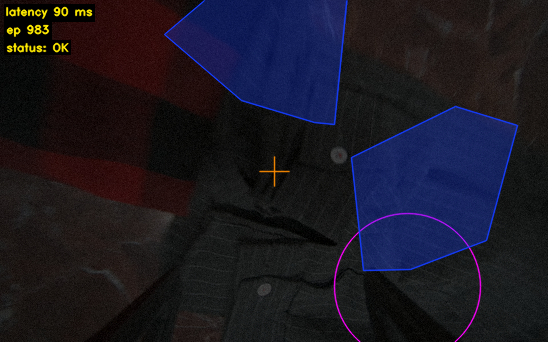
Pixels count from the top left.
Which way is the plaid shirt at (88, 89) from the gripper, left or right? left
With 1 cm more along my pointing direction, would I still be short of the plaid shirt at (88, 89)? yes
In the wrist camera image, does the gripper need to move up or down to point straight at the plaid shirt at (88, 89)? up
